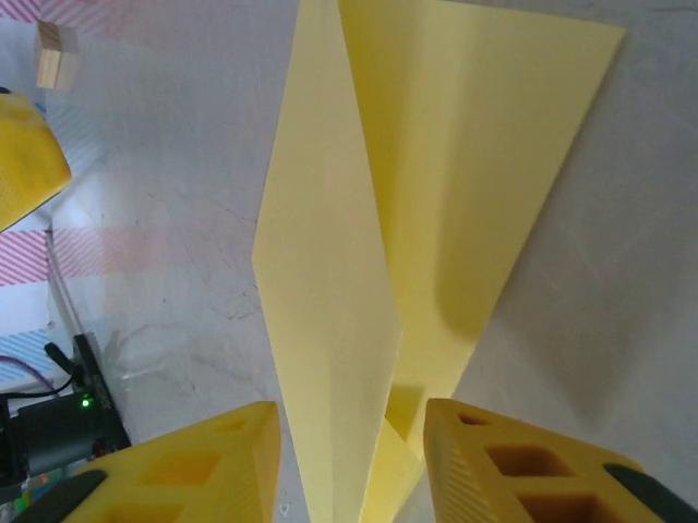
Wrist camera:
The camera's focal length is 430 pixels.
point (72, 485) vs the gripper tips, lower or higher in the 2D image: lower
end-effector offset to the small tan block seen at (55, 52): 26.3 centimetres left, then 7.4 centimetres up, then 35.6 centimetres forward
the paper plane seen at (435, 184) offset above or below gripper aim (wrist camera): 4.5 centimetres up
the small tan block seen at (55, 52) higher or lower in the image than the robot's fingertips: higher
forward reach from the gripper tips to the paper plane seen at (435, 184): 3.1 centimetres
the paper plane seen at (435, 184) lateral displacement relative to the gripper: 2.0 centimetres right
